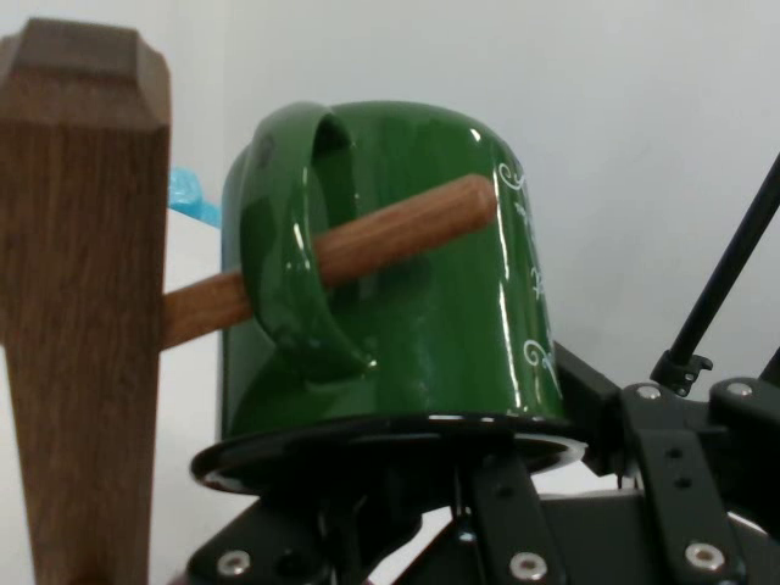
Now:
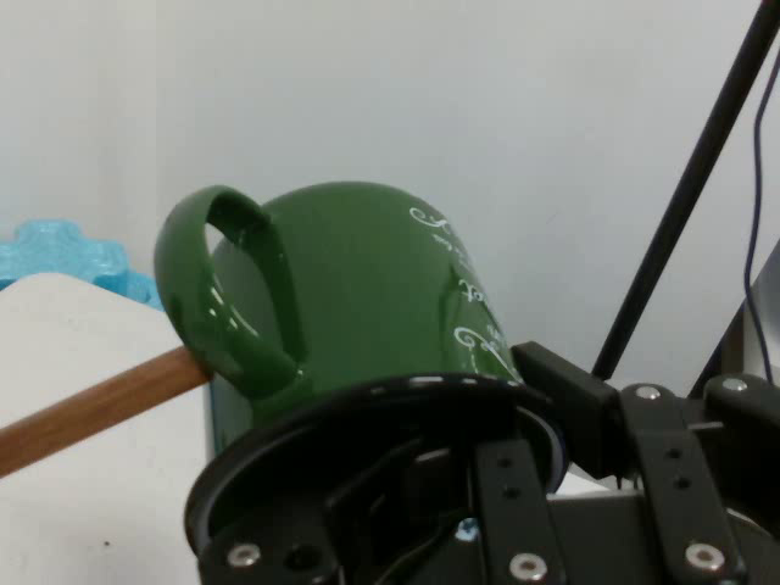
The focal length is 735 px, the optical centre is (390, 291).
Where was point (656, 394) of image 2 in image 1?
on the gripper
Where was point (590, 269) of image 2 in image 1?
[679, 213]
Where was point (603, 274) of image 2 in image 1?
[693, 218]
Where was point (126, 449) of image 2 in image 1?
[207, 374]
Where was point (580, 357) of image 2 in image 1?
[661, 307]
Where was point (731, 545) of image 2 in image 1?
on the gripper
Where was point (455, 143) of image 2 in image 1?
[538, 73]
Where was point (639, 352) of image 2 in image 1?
[726, 303]
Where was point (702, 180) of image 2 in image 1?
out of view
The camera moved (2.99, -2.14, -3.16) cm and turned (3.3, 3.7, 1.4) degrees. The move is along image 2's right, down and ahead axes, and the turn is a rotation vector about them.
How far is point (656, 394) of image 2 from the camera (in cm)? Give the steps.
Match in image 1: it moves with the camera, so can't triangulate
Estimated depth ≈ 14.1 cm
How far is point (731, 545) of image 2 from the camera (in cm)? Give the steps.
Match in image 1: it moves with the camera, so can't triangulate
Estimated depth ≈ 9.4 cm
